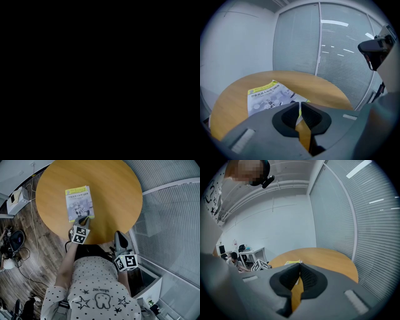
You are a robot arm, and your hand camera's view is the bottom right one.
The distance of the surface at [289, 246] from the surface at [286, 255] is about 3.1 feet.
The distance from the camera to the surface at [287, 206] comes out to 4.8 feet.
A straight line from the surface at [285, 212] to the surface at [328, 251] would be 5.6 feet long.
